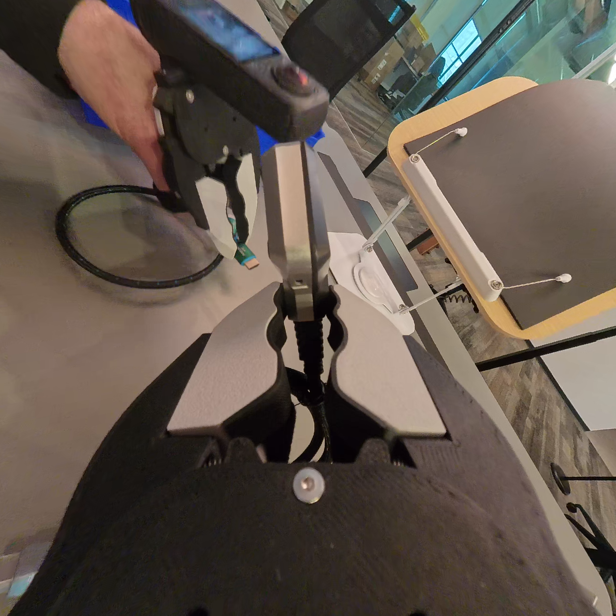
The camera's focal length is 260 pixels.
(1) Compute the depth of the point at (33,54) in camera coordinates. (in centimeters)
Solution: Around 16.6 cm.
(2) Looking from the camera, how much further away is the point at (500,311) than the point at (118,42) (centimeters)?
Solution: Looks like 14.7 cm.
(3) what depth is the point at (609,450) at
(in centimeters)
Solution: Looks like 359.7 cm.
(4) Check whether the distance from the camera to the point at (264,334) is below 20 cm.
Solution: Yes
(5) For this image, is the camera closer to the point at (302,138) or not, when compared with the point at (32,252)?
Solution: Yes
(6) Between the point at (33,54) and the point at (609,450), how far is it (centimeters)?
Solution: approx 595.9 cm
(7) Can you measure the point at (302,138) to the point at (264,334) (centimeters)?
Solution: I get 12.8 cm.
